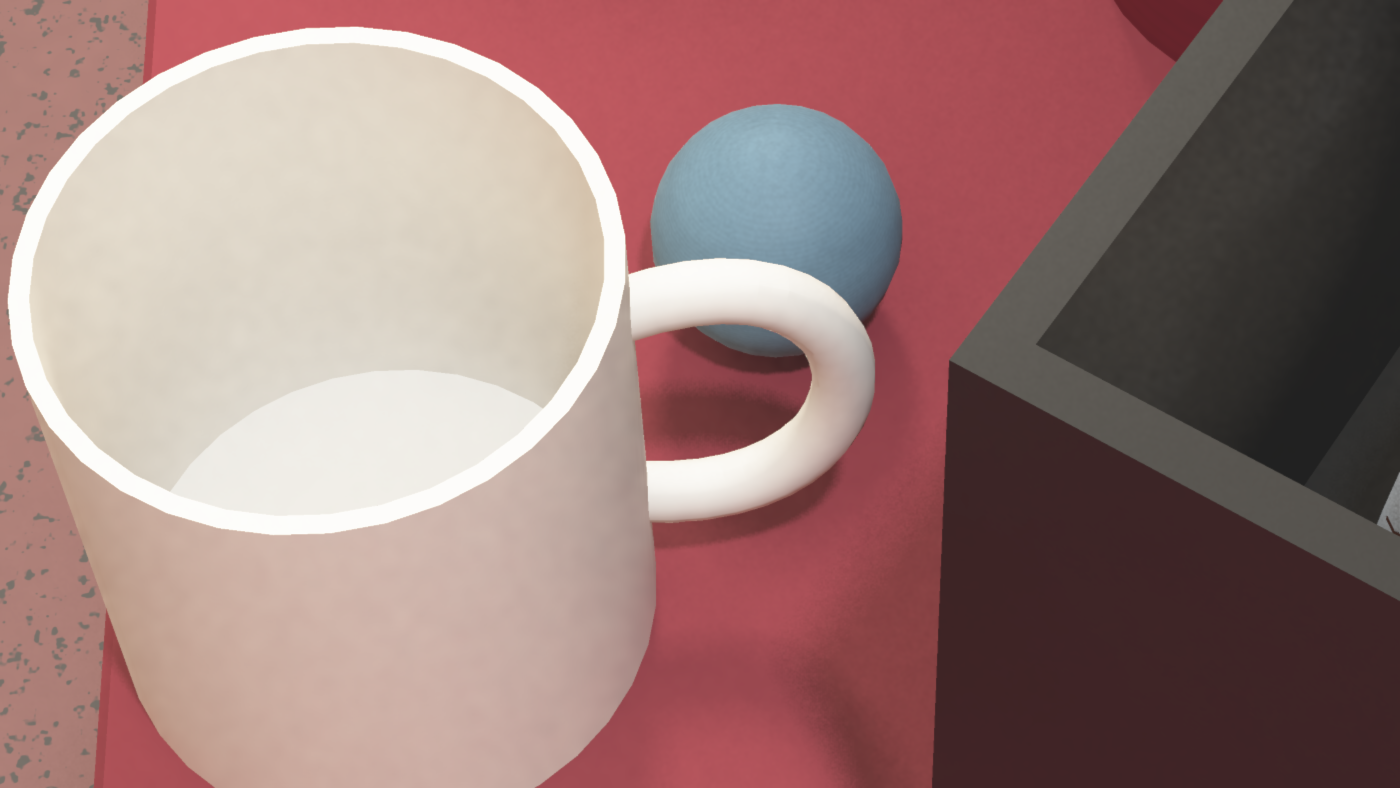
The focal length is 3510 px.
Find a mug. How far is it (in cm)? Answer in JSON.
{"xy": [371, 360], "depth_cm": 60.2}
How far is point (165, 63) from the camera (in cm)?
64.8
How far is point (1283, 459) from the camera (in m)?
0.561
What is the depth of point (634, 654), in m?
0.570
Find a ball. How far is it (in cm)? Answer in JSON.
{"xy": [781, 209], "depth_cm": 57.5}
